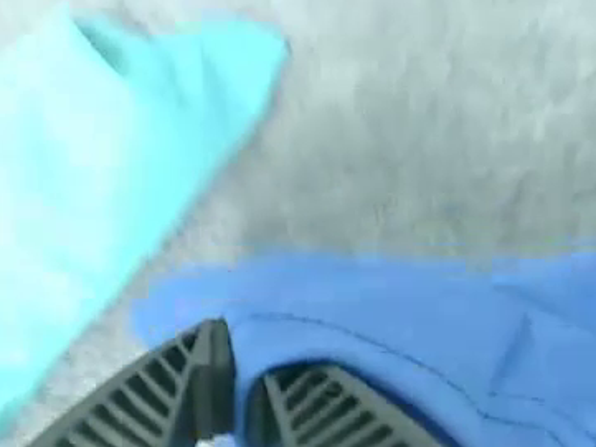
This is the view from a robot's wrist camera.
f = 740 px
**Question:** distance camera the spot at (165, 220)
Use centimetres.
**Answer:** 33.0 centimeters

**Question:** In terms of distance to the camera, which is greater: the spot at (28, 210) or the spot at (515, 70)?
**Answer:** the spot at (515, 70)

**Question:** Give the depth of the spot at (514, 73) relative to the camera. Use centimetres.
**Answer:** 35.2 centimeters

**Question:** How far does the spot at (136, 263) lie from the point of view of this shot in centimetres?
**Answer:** 32.4 centimeters

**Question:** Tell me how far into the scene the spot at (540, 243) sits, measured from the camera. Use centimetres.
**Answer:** 33.3 centimeters

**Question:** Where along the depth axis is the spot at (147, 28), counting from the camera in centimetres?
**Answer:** 37.8 centimeters

